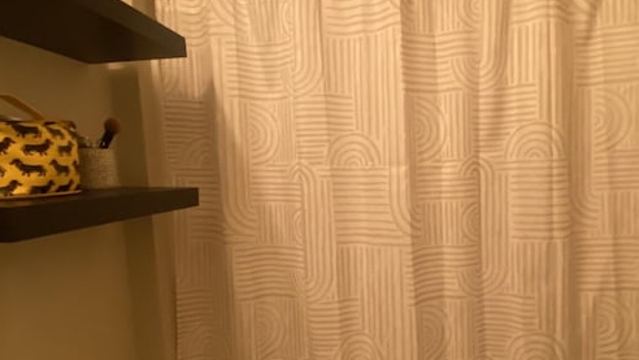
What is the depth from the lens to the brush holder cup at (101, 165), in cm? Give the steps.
Edges: (95, 145), (95, 189)
Real size across the view ≈ 9.2 cm
Apparent size = 189 - 145 = 44 px
Focal length ≈ 480 px
Distance from the camera = focal length · real size / apparent size = 480 · 9.2 / 44 = 100.4 cm
